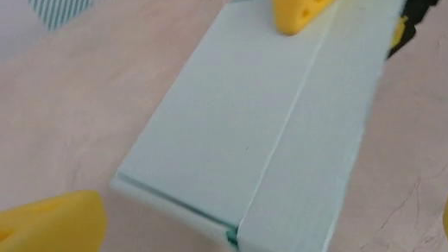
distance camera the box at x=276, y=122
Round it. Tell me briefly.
About 6 inches from the camera.
